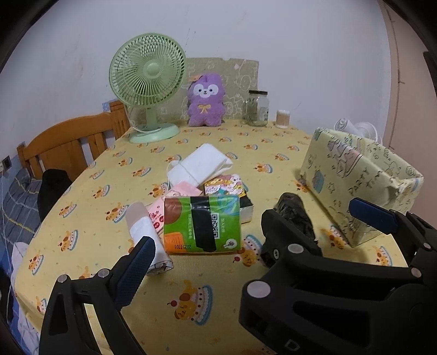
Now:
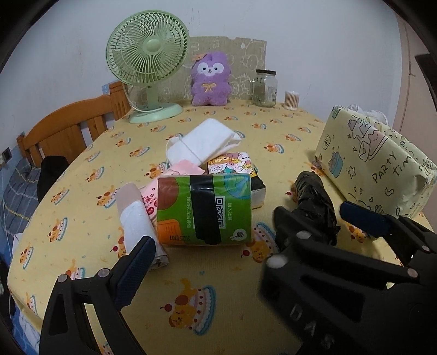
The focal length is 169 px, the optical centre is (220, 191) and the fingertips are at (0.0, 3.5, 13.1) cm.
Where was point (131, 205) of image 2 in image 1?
[140, 221]
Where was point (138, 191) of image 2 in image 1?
[145, 209]
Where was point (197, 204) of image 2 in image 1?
[197, 219]
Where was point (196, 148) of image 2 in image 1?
[194, 171]
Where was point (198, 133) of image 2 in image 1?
[195, 158]
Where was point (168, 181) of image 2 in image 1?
[173, 201]
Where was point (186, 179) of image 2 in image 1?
[187, 199]
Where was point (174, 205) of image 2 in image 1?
[178, 220]
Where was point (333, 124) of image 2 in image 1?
[315, 145]
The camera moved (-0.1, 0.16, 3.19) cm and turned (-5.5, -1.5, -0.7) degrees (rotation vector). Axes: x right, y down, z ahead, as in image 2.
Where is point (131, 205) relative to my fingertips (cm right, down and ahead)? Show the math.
Same point in image 1: (140, 221)
Lens distortion: noticeable, but triangulation still works here
With the camera's turn undone = (140, 221) rotated by (5.5, 1.5, 0.7) degrees = (146, 203)
Disparity in x = 146 - 131 = 15 px
Pixels from centre = 146 - 220 = -74 px
Depth = (focal length · move right - pixels from centre · move ahead) / disparity = (169 · (-0.1) - (-74) · 3.19) / 15 = (-16.9 - (-236.06)) / 15 = 219.16 / 15 = 14.6 cm
Right of the camera ≈ -8.5 cm
Down from the camera ≈ 1.4 cm
Offset = (right, down, depth) - fingertips = (-8.5, 1.4, 14.6) - (0.0, 3.5, 13.1) = (-8.5, -2.1, 1.5) cm
Between the fingers? no
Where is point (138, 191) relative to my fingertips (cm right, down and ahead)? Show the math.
Same point in image 1: (145, 209)
Lens distortion: small
With the camera's turn undone = (145, 209) rotated by (5.5, 1.5, 0.7) degrees = (151, 192)
Disparity in x = 151 - 138 = 13 px
Pixels from centre = 151 - 220 = -69 px
Depth = (focal length · move right - pixels from centre · move ahead) / disparity = (169 · (-0.1) - (-69) · 3.19) / 13 = (-16.9 - (-220.11)) / 13 = 203.21 / 13 = 15.6 cm
Right of the camera ≈ -8.3 cm
Down from the camera ≈ 0.1 cm
Offset = (right, down, depth) - fingertips = (-8.3, 0.1, 15.6) - (0.0, 3.5, 13.1) = (-8.3, -3.4, 2.5) cm
Between the fingers? no
